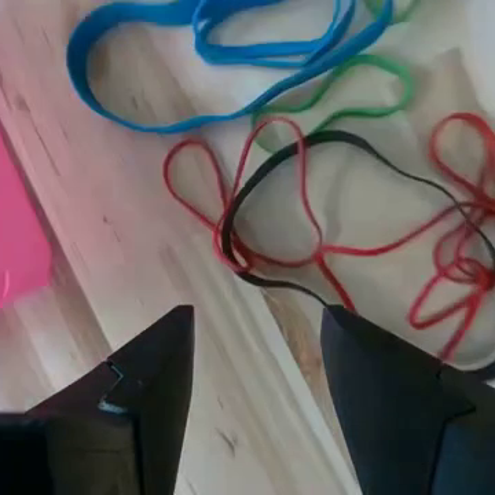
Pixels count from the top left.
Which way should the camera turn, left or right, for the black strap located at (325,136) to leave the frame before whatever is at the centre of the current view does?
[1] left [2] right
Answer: 1
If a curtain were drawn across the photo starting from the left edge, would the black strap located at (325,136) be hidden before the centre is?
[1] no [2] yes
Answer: 1
